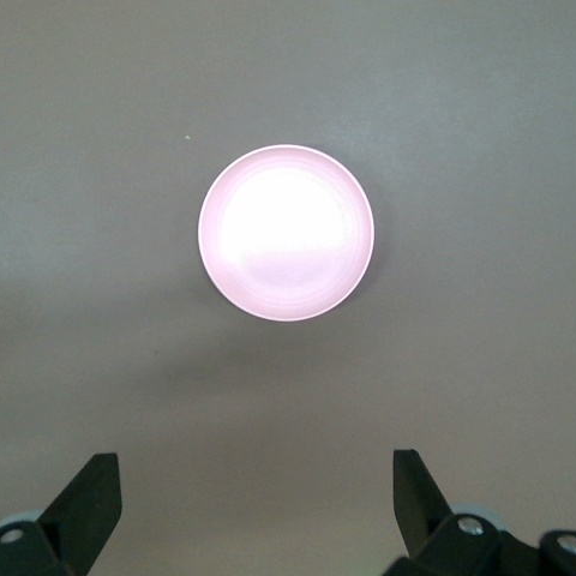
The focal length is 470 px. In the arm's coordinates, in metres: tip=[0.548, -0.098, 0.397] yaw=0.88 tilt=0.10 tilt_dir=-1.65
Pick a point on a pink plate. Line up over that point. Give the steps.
Pink plate: at (286, 219)
Spot straight below the gripper: (301, 283)
Offset right in the image: about -0.018 m
Offset up in the image: about 0.075 m
Image right, in the arm's axes = (cos(yaw), sin(yaw)) = (cos(0.88), sin(0.88)) = (0.637, 0.771)
Image up, in the arm's axes = (-sin(yaw), cos(yaw)) = (-0.771, 0.637)
Move = offset right * image right + offset up * image up = -0.018 * (0.637, 0.771) + 0.075 * (-0.771, 0.637) = (-0.069, 0.034) m
Target = tip + move = (0.548, -0.098) + (-0.069, 0.034) = (0.479, -0.064) m
Distance to move = sqrt((-0.069)^2 + 0.034^2) = 0.077 m
Lined up before moving (within 0.02 m)? 0.077 >= 0.02, so no
